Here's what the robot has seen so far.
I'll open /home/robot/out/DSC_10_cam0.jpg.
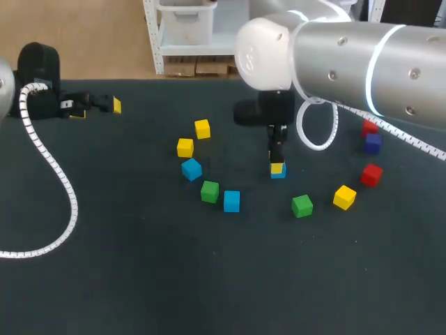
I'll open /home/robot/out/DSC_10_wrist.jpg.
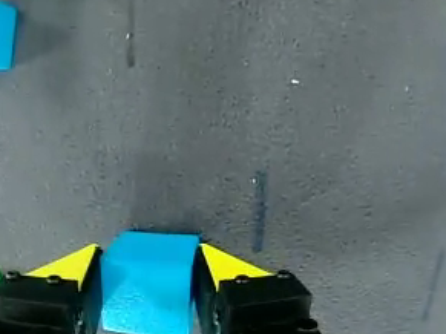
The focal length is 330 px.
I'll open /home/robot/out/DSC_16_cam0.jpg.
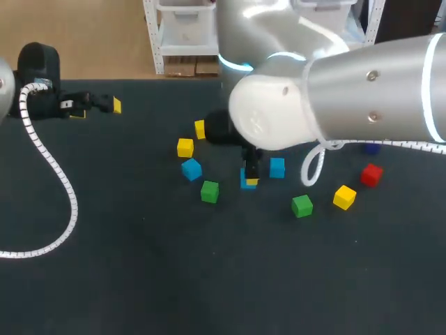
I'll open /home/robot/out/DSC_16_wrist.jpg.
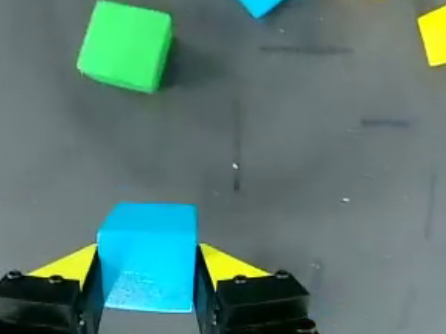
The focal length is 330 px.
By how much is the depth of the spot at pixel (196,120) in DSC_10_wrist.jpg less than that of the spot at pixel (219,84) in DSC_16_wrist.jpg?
3.1 centimetres.
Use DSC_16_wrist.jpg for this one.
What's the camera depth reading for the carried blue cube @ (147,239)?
9.3 centimetres.
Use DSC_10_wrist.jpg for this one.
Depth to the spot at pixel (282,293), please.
7.4 centimetres.
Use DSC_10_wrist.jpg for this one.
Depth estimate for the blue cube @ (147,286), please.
9.1 centimetres.
